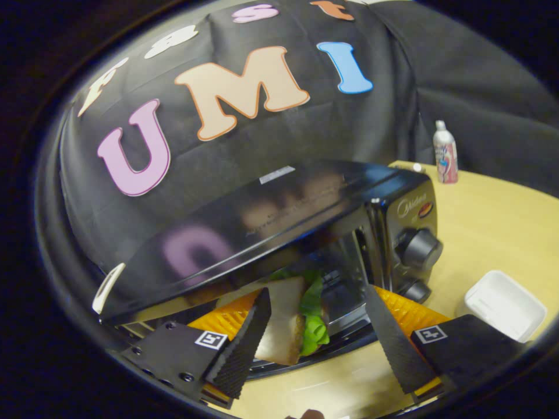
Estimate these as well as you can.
If I'm looking through this camera, how far away is the surface at column 164, row 157 in cm?
Answer:
48.7 cm.
I want to know how far the surface at column 384, row 95 is from the camera. Report lengths in cm.
Answer:
53.2 cm.
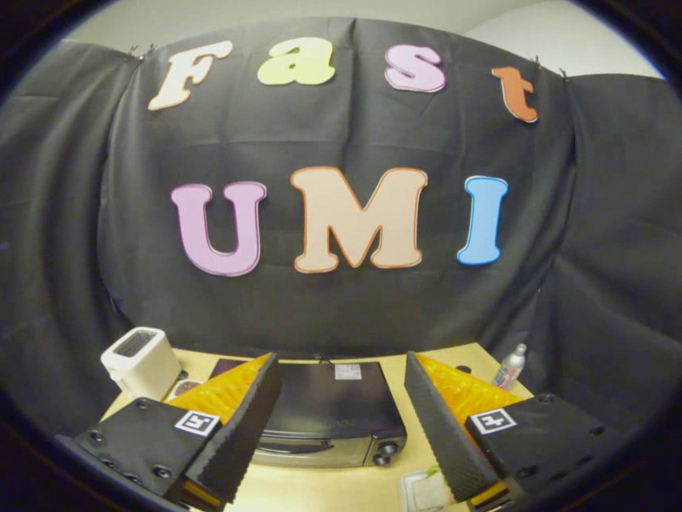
If I'm looking through this camera, how far away is the surface at column 517, row 362 in cm?
Answer:
49.5 cm.
I want to know how far the surface at column 152, row 362 is from the camera. Report lengths in cm.
Answer:
46.7 cm.
